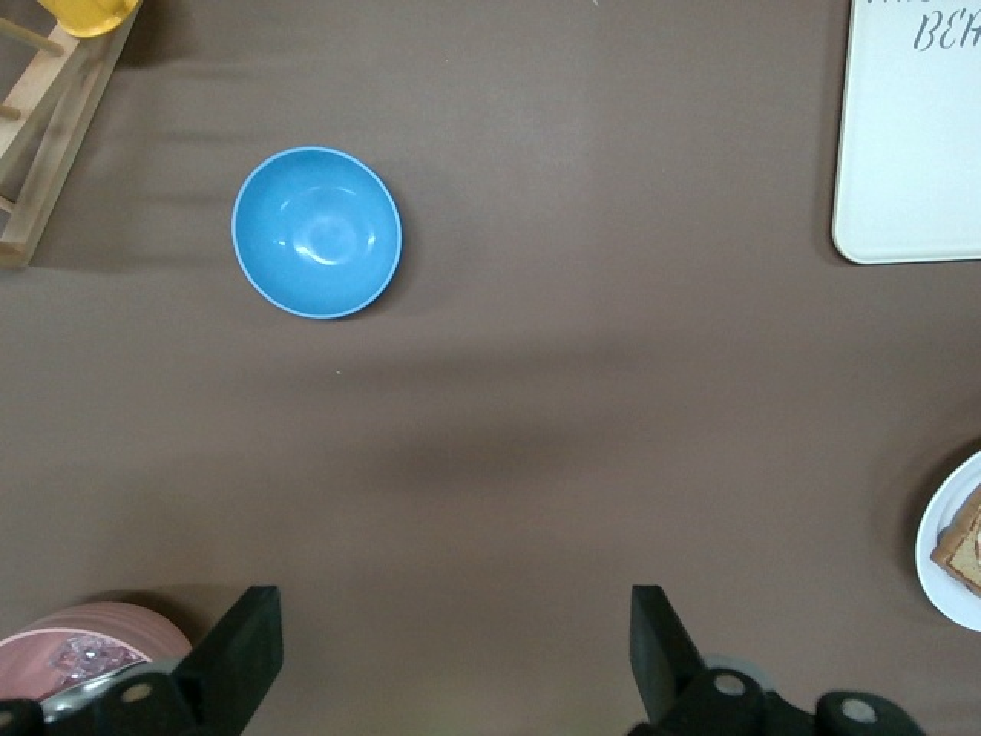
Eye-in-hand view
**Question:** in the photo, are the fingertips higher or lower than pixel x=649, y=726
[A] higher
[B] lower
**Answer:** [A]

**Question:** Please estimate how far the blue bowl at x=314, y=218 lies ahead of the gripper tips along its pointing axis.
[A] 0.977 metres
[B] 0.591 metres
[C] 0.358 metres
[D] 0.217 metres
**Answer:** [C]

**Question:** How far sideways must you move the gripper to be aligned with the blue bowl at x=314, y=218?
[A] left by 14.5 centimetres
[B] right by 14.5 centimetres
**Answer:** [A]

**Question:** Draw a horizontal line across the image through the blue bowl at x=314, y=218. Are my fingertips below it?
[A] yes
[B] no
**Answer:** [A]

